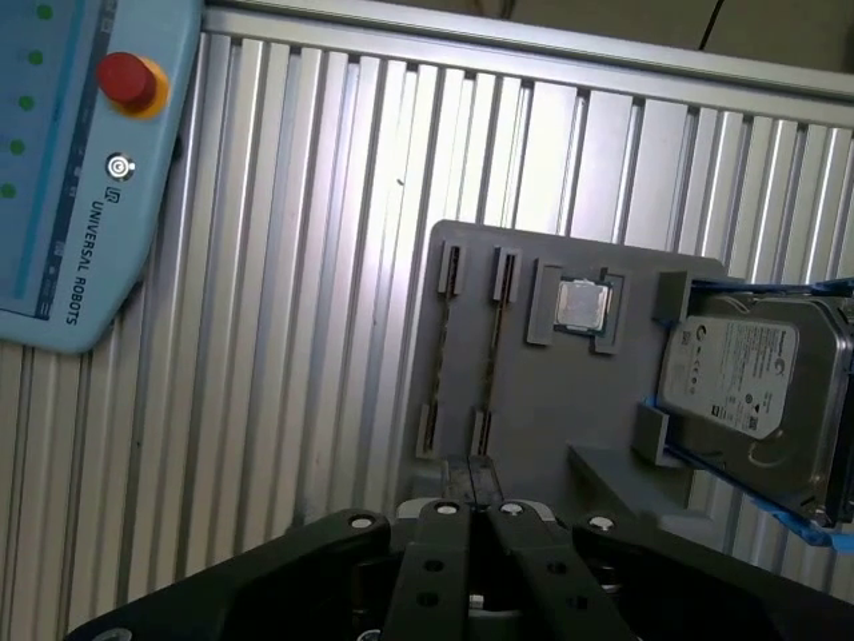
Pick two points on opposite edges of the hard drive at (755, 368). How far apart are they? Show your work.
Actual size: about 10.4 cm
Edge pixels: (755, 294), (755, 494)
Apparent size = 494 - 294 = 200 px
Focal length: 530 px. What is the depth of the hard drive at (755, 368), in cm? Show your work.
Depth = focal length * actual size / apparent size = 530 * 10.4 / 200 = 27.6 cm
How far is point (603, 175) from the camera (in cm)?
36.4
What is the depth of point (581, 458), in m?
0.348
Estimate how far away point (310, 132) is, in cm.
35.8
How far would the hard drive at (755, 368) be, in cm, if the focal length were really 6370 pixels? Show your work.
Depth = focal length * actual size / apparent size = 6370 * 10.4 / 200 = 331.2 cm
